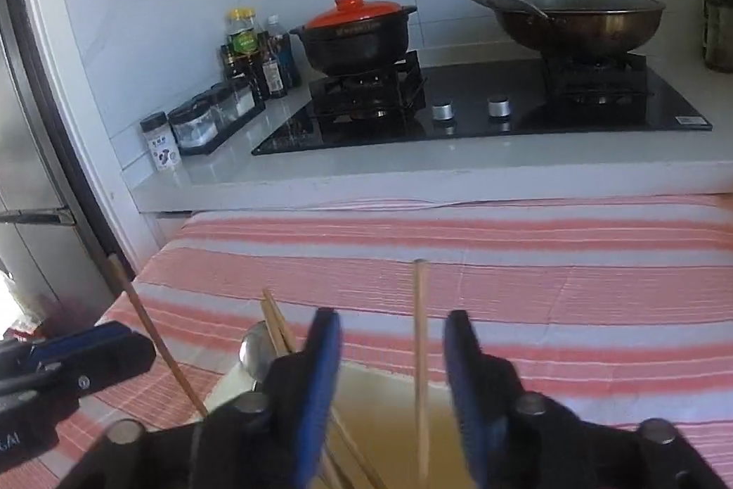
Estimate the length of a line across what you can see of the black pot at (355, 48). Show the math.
Actual span ≈ 19.7 cm
Edge pixels: (306, 55), (408, 34)
Span in pixels = √((408 - 306)² + (55 - 34)²) = 104 px
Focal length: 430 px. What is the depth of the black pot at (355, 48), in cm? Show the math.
Distance from the camera = focal length × actual span / span in pixels = 430 × 19.7 / 104 = 81.5 cm
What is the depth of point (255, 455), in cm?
7.1
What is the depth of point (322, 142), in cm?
70.0
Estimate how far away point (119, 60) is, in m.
0.688
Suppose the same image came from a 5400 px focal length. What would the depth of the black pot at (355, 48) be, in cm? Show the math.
Distance from the camera = focal length × actual span / span in pixels = 5400 × 19.7 / 104 = 1022.9 cm
